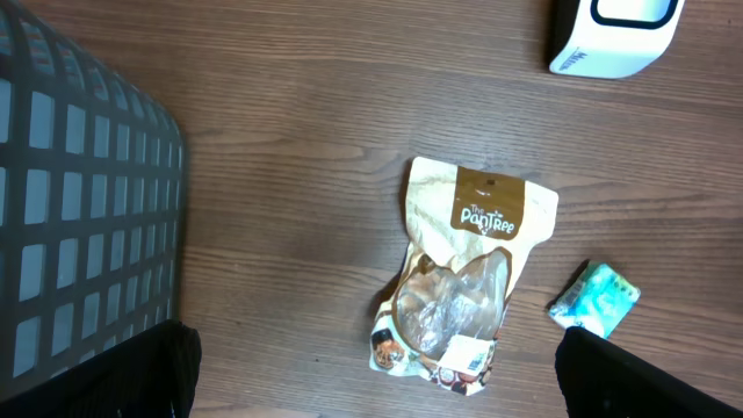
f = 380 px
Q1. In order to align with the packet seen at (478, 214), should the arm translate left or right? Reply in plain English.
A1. Relative to the gripper, the packet seen at (478, 214) is on the right.

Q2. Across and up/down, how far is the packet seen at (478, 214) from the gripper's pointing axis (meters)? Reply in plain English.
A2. In the tool frame, pointing the fingers straight at the packet seen at (478, 214) calls for a shift of 0.098 m right and 0.087 m down.

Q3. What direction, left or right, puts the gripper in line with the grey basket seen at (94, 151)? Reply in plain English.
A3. Relative to the gripper, the grey basket seen at (94, 151) is on the left.

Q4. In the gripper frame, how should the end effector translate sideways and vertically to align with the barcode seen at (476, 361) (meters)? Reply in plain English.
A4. Aligning the claw with the barcode seen at (476, 361) in the gripper's frame takes 0.102 m right and 0.227 m down.

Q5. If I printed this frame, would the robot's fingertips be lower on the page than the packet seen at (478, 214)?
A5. Yes.

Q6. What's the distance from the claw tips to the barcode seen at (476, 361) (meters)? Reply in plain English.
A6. Straight-line range from the fingertips to the barcode seen at (476, 361): 0.318 m.

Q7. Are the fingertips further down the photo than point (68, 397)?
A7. No.

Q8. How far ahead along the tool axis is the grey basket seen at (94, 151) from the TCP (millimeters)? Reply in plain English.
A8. The forward distance from the fingertips along the gripper's pointing direction to the grey basket seen at (94, 151) is 145 mm.

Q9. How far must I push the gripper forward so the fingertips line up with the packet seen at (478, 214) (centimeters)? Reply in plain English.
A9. The fingertips would come level with the packet seen at (478, 214) after a forward move of 24.4 cm.

